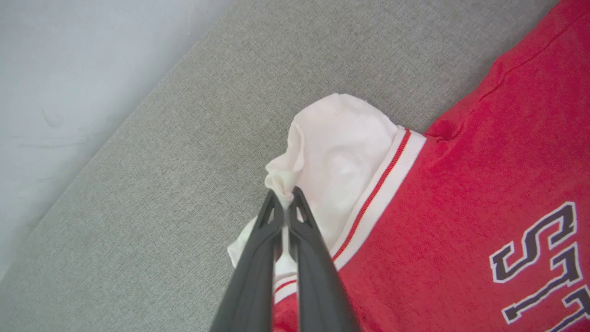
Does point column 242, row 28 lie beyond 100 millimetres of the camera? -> Yes
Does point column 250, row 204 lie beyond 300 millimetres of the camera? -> No
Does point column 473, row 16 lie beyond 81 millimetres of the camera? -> Yes
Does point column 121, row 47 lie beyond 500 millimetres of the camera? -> No
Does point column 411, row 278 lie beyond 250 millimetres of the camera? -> No
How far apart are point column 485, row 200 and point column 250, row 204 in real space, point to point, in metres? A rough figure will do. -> roughly 0.16 metres
